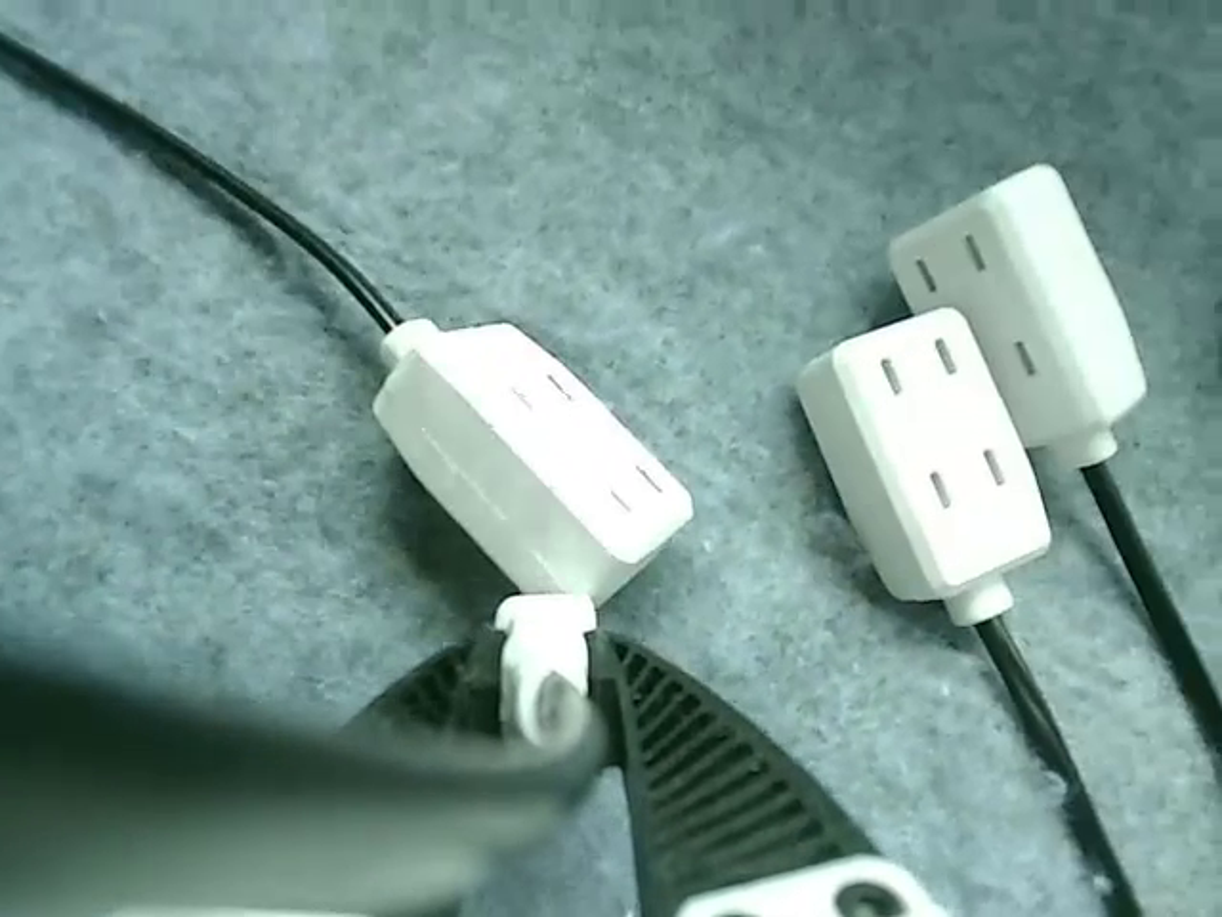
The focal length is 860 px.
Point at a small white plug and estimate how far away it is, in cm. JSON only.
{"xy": [503, 434], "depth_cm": 12.7}
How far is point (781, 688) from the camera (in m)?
0.153
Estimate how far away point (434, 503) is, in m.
0.151
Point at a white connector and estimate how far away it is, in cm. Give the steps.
Location: (927, 459)
Edges: (873, 332), (991, 616)
Size in the image = √((991 - 873)² + (616 - 332)²) = 308 px
Physical size ≈ 5.5 cm
Distance = focal length × physical size / size in the image = 860 × 5.5 / 308 = 15.4 cm
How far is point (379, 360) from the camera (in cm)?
15.3
